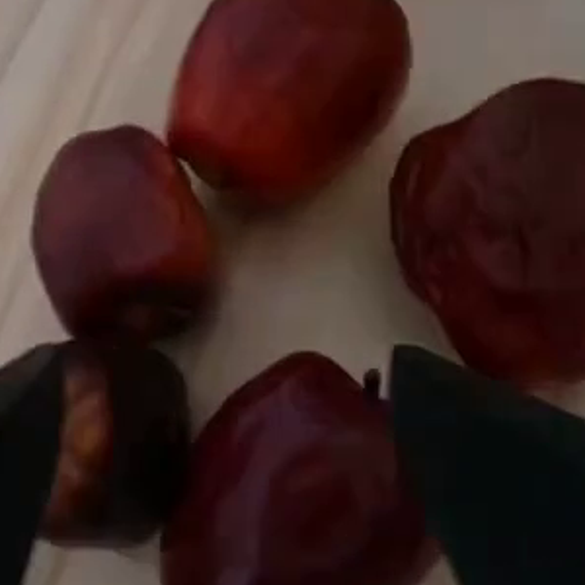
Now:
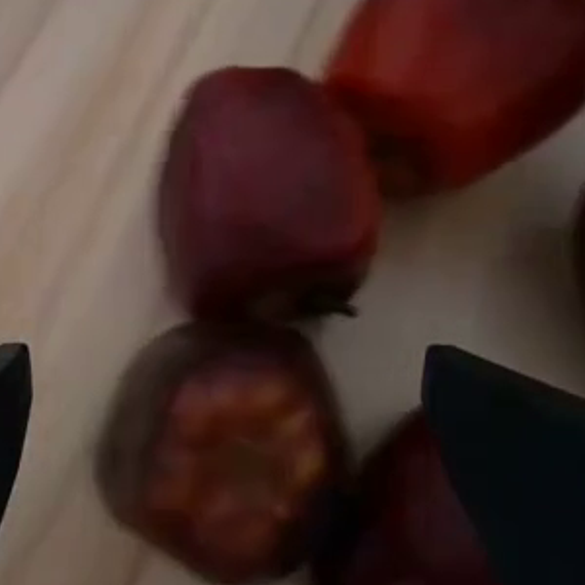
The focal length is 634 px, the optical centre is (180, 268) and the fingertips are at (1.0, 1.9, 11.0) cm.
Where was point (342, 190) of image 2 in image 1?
[159, 219]
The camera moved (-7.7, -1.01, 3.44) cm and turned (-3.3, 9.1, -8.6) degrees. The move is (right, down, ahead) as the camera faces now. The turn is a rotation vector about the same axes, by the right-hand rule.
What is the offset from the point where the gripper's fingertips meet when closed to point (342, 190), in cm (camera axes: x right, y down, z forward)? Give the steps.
In image 1: (159, 219)
Lens distortion: small
Corrected for the turn = (159, 219) rotated by (3.3, -9.1, 8.6) degrees = (67, 171)
Parallax in x = 67 - 342 = -275 px
Pixels from centre = 67 - 180 = -113 px
Depth = (focal length × move right - pixels from centre × move ahead) / parallax = (634 × (-7.7) - (-113) × 3.44) / (-275) = (-4881.8 - (-388.72)) / (-275) = -4493.08 / (-275) = 16.3 cm
Right of the camera = (x - centre x) × depth / focal length = (342 - 180) × 16.3 / 634 = 4.2 cm
Down from the camera = (y - centre y) × depth / focal length = (190 - 268) × 16.3 / 634 = -2.0 cm
Offset = (right, down, depth) - fingertips = (4.2, -2.0, 16.3) - (1.0, 1.9, 11.0) = (3.2, -3.9, 5.3) cm
Would closing now pinch that exact spot? no
